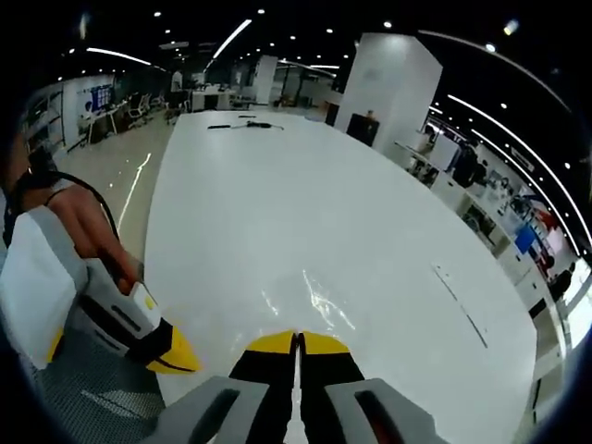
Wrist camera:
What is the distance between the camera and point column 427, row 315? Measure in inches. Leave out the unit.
11.3
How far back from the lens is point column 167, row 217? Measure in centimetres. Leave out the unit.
32.6
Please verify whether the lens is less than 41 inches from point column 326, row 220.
Yes.
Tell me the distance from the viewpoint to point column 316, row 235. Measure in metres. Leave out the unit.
0.382
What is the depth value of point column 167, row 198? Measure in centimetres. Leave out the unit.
36.7
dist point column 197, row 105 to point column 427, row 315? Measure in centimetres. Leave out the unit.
456.2
